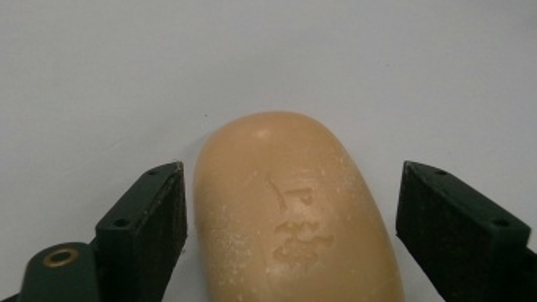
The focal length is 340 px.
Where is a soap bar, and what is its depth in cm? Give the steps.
Pixel: (303, 279)
Edges: (203, 256), (382, 222)
Apparent span = √((382 - 203)² + (256 - 222)²) = 182 px
Real span ≈ 4.8 cm
Depth = focal length · real span / apparent span = 340 · 4.8 / 182 = 9.0 cm
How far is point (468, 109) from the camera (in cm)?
15.3
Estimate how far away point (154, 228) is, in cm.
7.4
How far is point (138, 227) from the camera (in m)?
0.068
